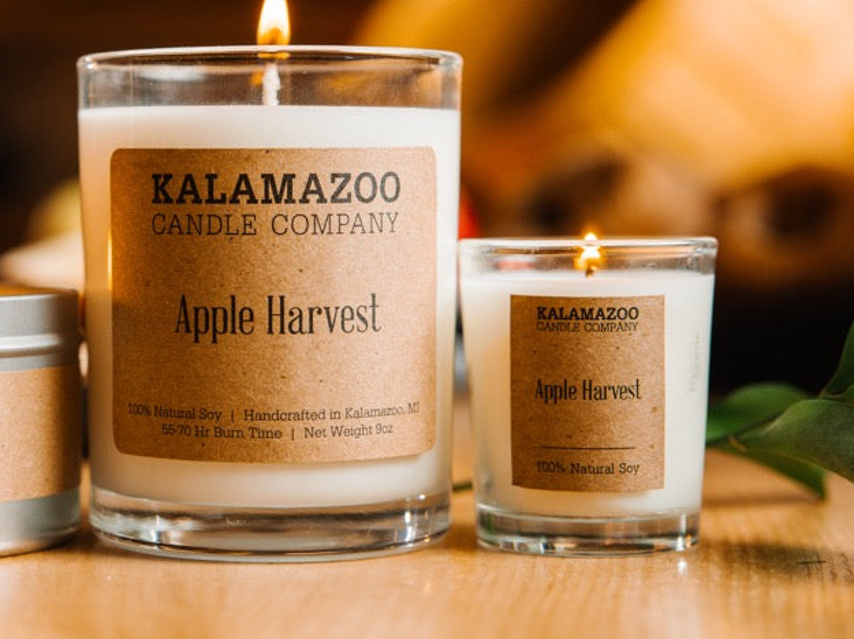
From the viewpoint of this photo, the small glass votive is 57 cm away.
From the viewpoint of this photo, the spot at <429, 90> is 58 cm away.
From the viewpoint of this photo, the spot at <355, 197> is 57 cm away.
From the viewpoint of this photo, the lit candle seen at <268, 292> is 57 cm away.
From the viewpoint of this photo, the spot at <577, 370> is 57 cm away.
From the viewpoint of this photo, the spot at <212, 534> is 57 cm away.
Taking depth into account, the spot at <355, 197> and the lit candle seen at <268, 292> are 3 cm apart.
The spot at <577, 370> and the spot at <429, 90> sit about 7 cm from each other.
